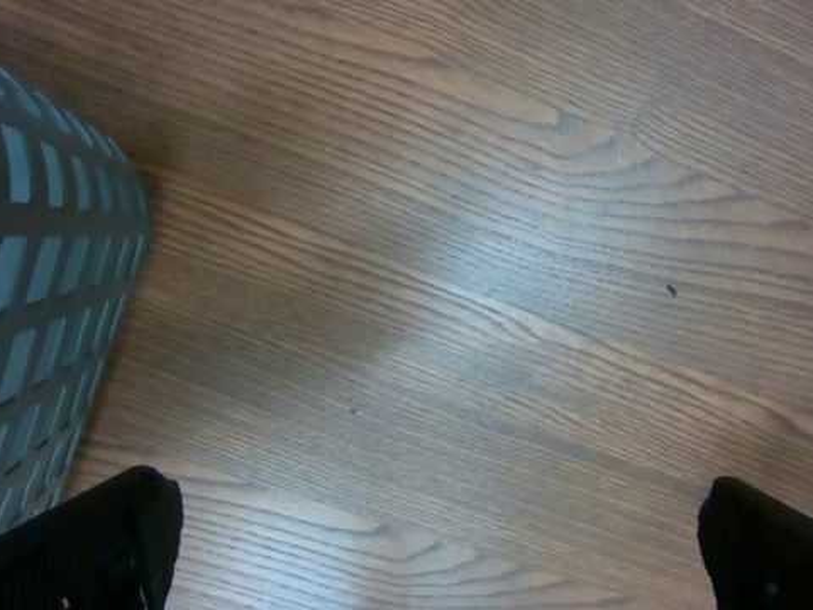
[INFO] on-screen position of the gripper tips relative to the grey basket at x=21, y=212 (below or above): below
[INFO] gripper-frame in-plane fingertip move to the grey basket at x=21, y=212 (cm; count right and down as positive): -12.3, -2.6
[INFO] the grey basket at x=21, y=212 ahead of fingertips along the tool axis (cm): 8.7
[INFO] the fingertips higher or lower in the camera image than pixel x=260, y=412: lower
